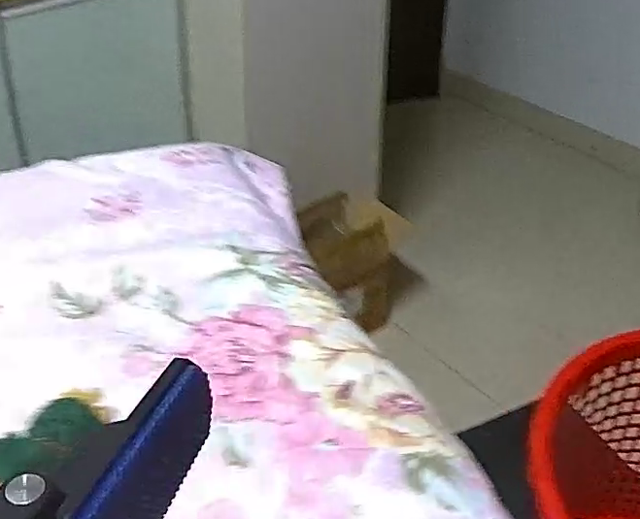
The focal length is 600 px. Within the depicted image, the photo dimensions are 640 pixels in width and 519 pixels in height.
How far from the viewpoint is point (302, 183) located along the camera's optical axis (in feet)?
3.940

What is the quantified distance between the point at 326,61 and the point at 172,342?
88.3cm

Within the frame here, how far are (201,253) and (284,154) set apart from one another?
79.3 centimetres

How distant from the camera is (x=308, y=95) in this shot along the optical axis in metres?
1.101

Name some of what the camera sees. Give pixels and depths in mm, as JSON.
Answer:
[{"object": "flowered desk", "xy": [285, 436], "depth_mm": 256}]

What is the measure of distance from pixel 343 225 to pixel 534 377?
1.649 feet

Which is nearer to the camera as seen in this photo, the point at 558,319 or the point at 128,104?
the point at 128,104

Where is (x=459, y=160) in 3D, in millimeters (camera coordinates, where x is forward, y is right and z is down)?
(1960, 468, -333)

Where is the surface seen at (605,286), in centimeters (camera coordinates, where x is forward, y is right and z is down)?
(138.0, 70.9, 7.8)

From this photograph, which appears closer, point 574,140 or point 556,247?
point 556,247

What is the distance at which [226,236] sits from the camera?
1.284ft

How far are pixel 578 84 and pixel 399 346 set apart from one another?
52.03 inches

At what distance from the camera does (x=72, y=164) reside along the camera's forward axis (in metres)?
0.471

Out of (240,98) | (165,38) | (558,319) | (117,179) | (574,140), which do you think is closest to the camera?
(117,179)

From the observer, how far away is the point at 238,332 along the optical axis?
1.031ft

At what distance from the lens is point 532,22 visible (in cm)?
201.1

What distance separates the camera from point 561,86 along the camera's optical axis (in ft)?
6.653

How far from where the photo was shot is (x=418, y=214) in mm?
1674
